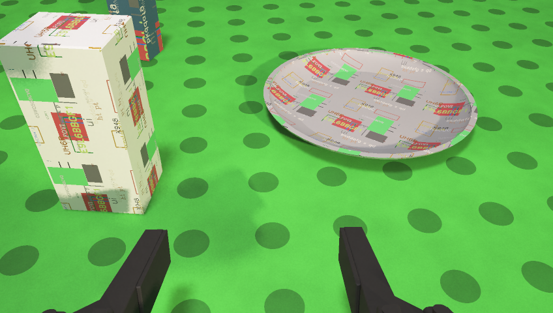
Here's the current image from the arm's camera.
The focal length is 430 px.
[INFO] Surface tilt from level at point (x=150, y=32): 90 deg
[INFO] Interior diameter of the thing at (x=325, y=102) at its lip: 154 mm
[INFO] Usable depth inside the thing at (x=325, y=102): 11 mm
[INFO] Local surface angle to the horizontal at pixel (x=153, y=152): 90 deg
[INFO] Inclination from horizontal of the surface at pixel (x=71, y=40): 0 deg
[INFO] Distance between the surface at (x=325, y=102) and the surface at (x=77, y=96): 196 mm
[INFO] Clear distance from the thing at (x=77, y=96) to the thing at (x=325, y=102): 85 mm
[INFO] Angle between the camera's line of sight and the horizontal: 39 deg
